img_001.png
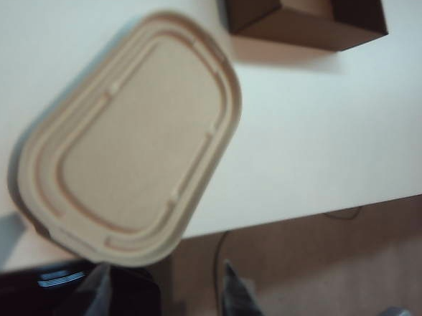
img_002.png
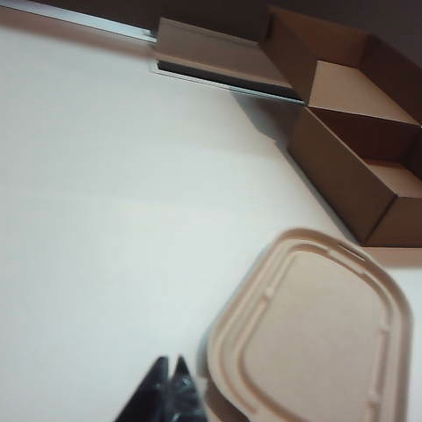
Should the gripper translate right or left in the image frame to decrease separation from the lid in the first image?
left
